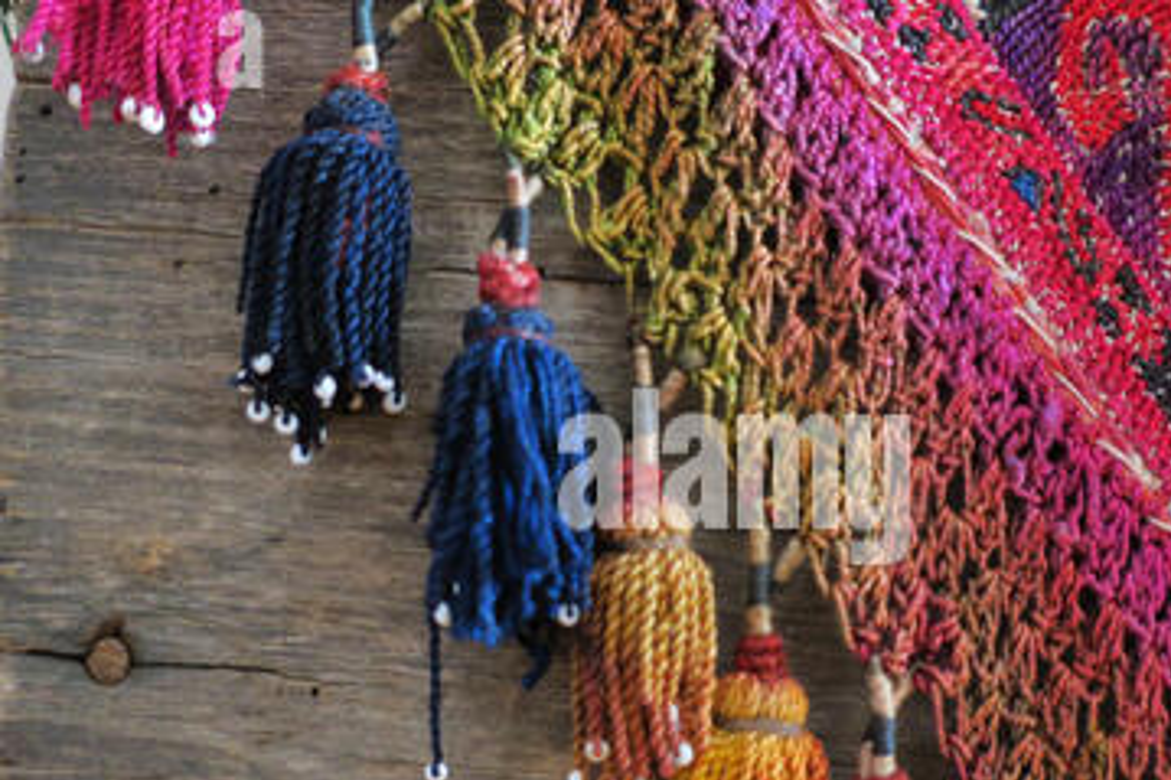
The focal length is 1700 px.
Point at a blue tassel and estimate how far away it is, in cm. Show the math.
Location: (503, 494)
Edges: (445, 771), (517, 308)
Size in pixels = sqrt((517 - 445)^2 + (771 - 308)^2) = 469 px
Actual size: about 6.4 cm
Distance from the camera = focal length * actual size / size in pixels = 1700 * 6.4 / 469 = 23.2 cm
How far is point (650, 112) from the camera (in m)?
0.246
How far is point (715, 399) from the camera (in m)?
0.255
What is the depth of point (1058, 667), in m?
0.248
